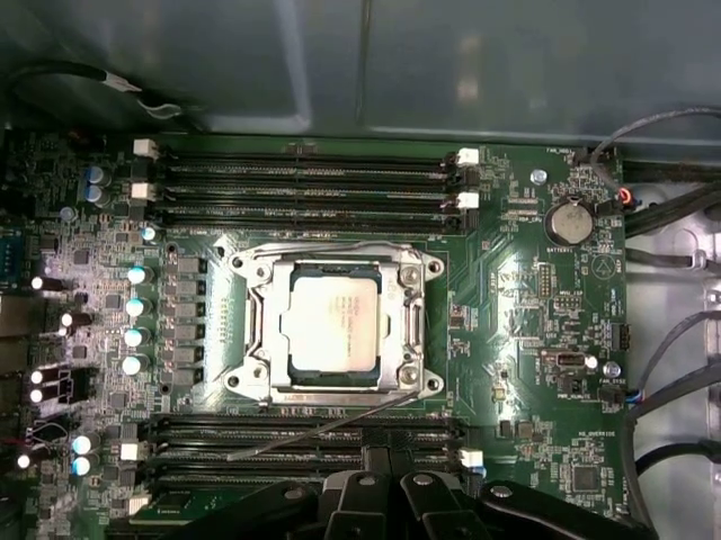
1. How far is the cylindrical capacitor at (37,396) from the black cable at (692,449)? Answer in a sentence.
distance from the cylindrical capacitor at (37,396) to the black cable at (692,449) is roughly 12.2 in
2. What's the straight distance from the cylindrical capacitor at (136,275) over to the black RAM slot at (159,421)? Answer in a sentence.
The distance separating the cylindrical capacitor at (136,275) and the black RAM slot at (159,421) is roughly 2.6 in.
